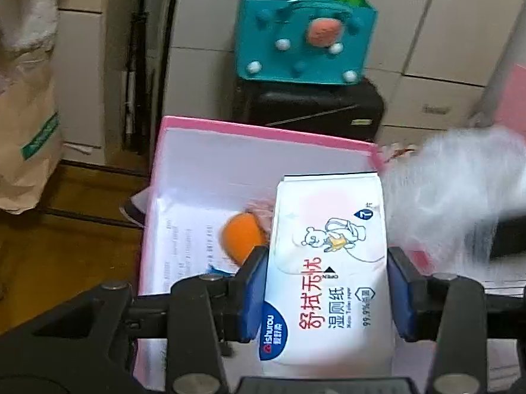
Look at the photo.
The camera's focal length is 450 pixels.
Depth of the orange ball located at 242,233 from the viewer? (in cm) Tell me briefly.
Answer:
Maybe 39.1 cm.
